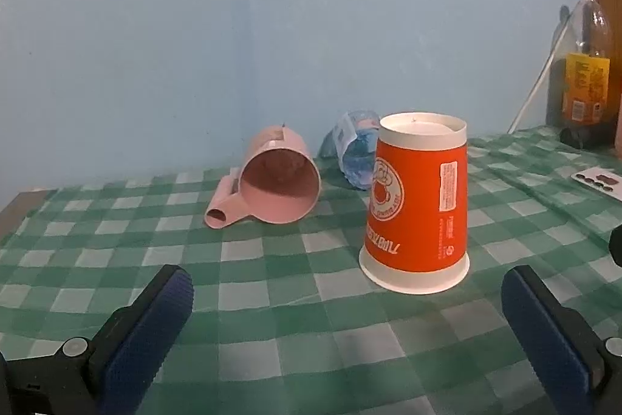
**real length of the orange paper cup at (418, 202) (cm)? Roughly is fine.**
13 cm

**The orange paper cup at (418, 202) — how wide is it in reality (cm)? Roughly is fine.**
7 cm

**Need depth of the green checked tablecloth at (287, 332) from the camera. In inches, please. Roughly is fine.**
8 in

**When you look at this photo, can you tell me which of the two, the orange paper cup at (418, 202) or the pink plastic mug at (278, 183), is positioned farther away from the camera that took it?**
The pink plastic mug

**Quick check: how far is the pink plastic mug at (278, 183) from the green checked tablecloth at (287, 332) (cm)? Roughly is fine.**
21 cm

